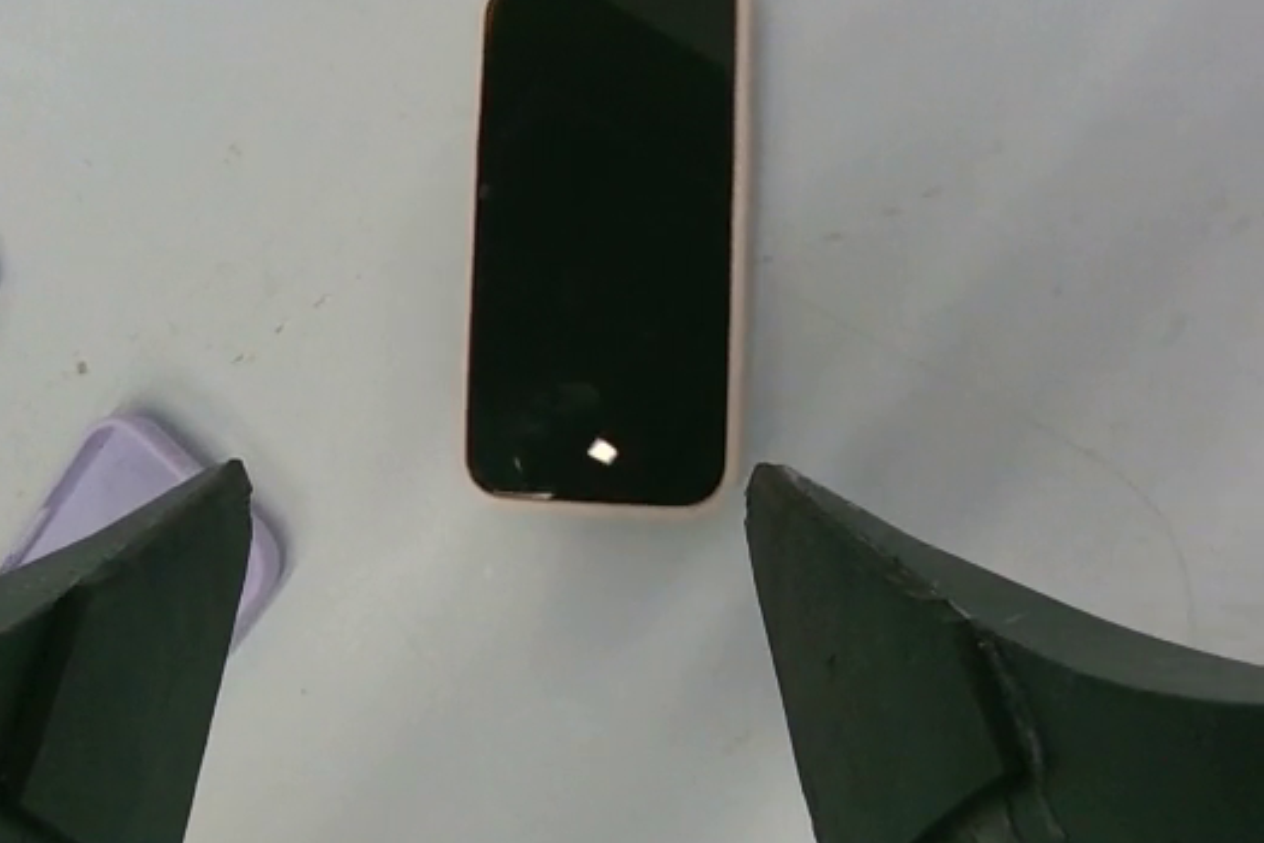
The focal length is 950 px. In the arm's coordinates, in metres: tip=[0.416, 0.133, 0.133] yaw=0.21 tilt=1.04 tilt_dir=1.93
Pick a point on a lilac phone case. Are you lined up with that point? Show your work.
Lilac phone case: pixel (126, 466)
Going straight down, the gripper lands at: (599, 490)
Error right in the image: about -0.152 m
Error up in the image: about 0.009 m
Image right, in the arm's axes = (cos(yaw), sin(yaw)) = (cos(0.21), sin(0.21)) = (0.978, 0.208)
Image up, in the arm's axes = (-sin(yaw), cos(yaw)) = (-0.208, 0.978)
Move = error right * image right + error up * image up = -0.152 * (0.978, 0.208) + 0.009 * (-0.208, 0.978) = (-0.151, -0.023) m
Target = tip + move = (0.416, 0.133) + (-0.151, -0.023) = (0.265, 0.110) m
Distance to move = sqrt((-0.151)^2 + (-0.023)^2) = 0.153 m
Lined up (within 0.02 m)? 0.153 >= 0.02, so no
